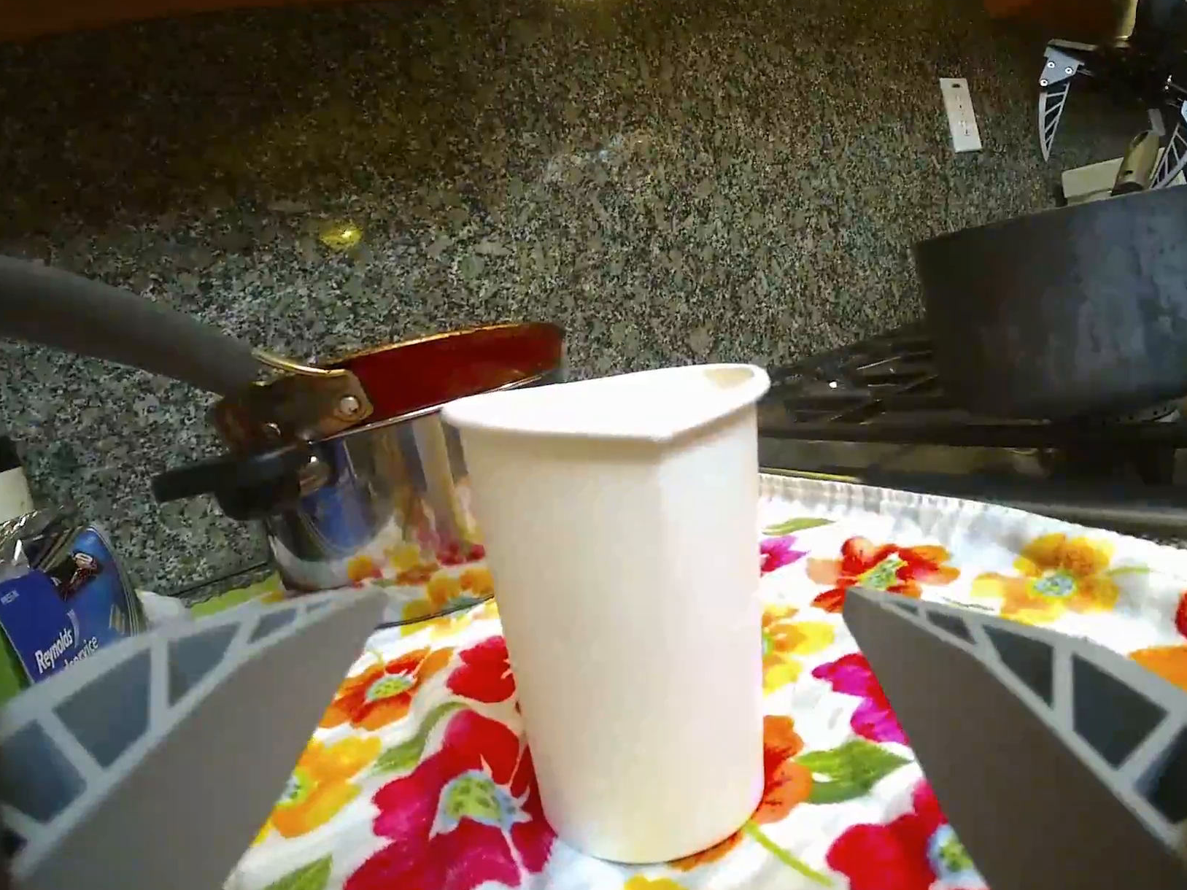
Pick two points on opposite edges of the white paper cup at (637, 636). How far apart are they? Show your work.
Physical size ≈ 12.6 cm
Edge pixels: (602, 379), (668, 859)
Size in pixels = √((668 − 602)² + (859 − 379)²) = 485 px
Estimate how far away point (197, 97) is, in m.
0.531
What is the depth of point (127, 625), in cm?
28.9
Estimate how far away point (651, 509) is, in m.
0.134
